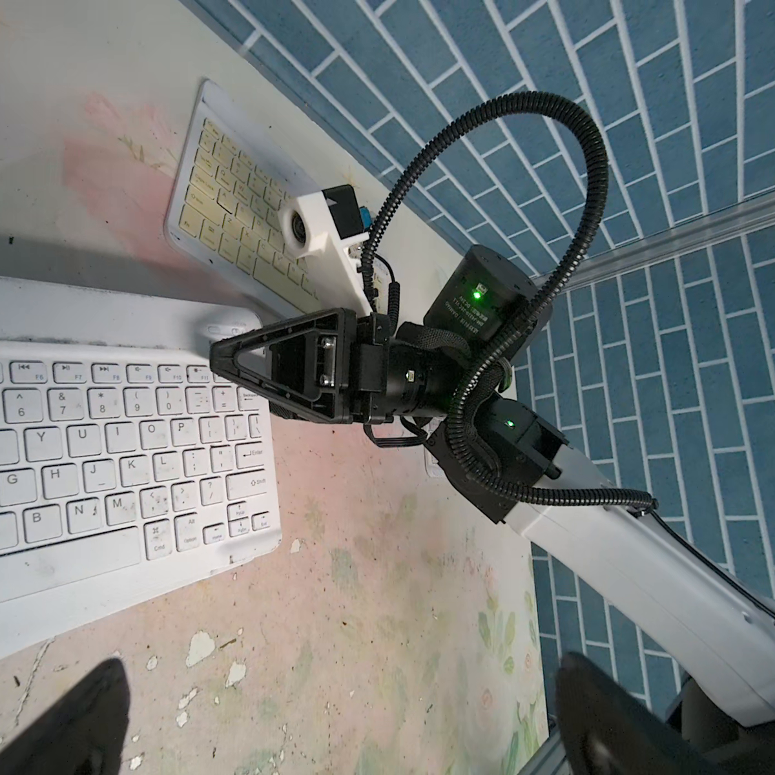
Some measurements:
the move, not forward, that aims the claw at the yellow keypad at x=228, y=201? -> left by 9.1 cm / up by 7.2 cm
What is the depth gap between the gripper fingertips and the yellow keypad at x=228, y=201, along the approach direction only? -> 31.6 cm
